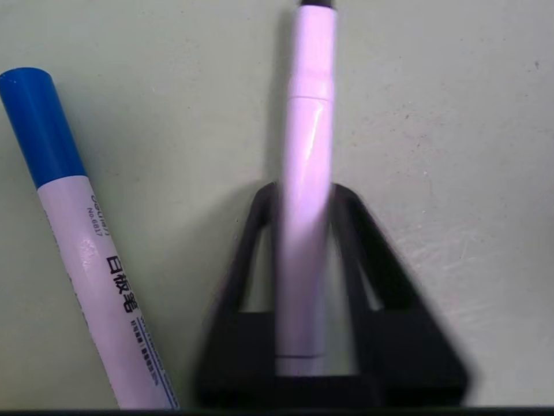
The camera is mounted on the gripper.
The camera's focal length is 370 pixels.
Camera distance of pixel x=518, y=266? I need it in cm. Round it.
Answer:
Roughly 14 centimetres from the viewpoint.
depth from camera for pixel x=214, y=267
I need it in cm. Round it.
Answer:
Its depth is about 13 centimetres.
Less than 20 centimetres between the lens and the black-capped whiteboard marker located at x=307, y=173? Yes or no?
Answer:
yes
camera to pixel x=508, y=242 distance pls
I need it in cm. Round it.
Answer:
14 centimetres, roughly.
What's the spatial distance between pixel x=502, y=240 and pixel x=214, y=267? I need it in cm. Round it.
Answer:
About 11 centimetres, straight-line.
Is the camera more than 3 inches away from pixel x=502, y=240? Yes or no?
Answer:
yes
